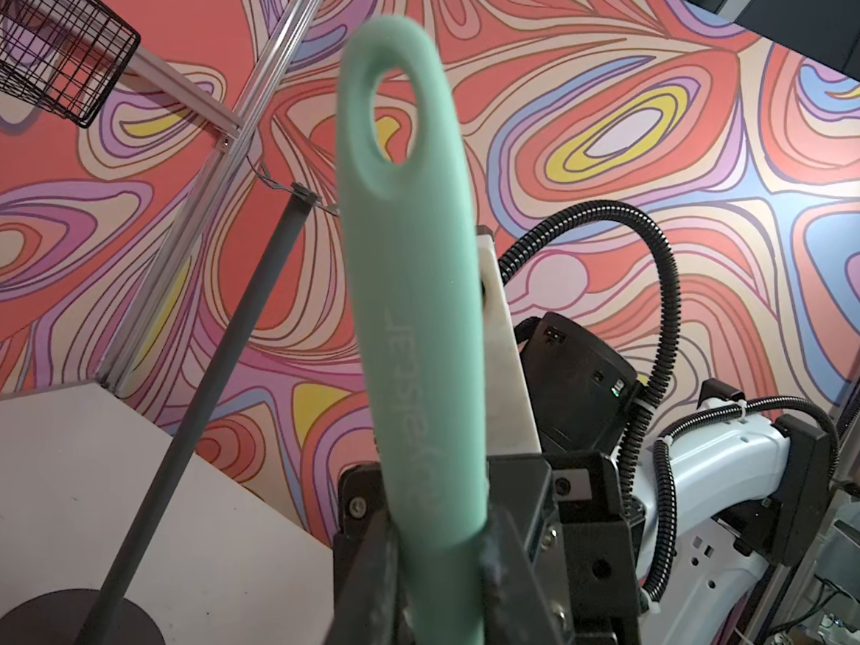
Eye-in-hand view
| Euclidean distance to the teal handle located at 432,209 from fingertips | 6.4 cm |
